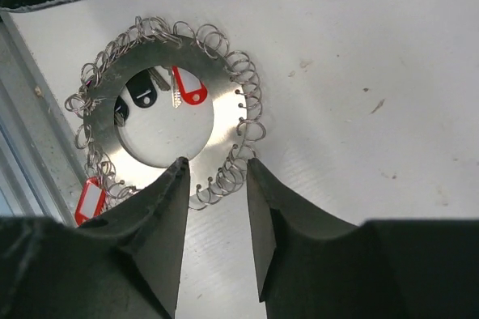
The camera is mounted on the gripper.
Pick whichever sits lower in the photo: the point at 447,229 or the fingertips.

The point at 447,229 is lower in the photo.

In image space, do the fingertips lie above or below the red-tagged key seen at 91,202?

In the image, the fingertips are above the red-tagged key seen at 91,202.

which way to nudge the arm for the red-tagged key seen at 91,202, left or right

Left, no doubt.

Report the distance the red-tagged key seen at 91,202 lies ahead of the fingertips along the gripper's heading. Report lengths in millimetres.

43 millimetres or so.

